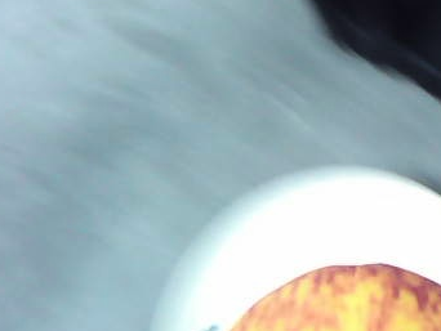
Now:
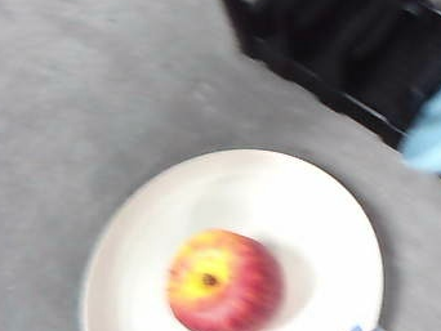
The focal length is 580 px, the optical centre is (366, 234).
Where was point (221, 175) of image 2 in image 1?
[313, 203]
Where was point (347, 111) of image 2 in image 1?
out of view
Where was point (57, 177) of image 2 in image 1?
[129, 213]
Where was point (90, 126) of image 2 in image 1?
[164, 148]
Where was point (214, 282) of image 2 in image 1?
out of view
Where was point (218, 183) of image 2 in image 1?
[311, 213]
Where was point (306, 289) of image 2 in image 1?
out of view
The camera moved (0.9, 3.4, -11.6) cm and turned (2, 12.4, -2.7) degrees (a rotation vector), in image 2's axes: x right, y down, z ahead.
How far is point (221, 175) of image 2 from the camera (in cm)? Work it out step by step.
Match in image 1: (313, 203)
Lens distortion: small
Without the rotation = (313, 203) rotated by (-2, -12.4, 2.7) degrees = (183, 217)
Disparity in y = 217 − 175 = 42 px
Pixels from centre = 217 − 234 = -17 px
Depth = (focal length × move down − pixels from centre × move ahead) / disparity = (580 × 3.4 − (-17) × (-11.6)) / 42 = (1972 − 197.2) / 42 = 1774.8 / 42 = 42.3 cm
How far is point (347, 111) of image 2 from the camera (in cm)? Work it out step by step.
Match in image 1: out of view, so can't triangulate
Estimated depth ≈ 44.5 cm
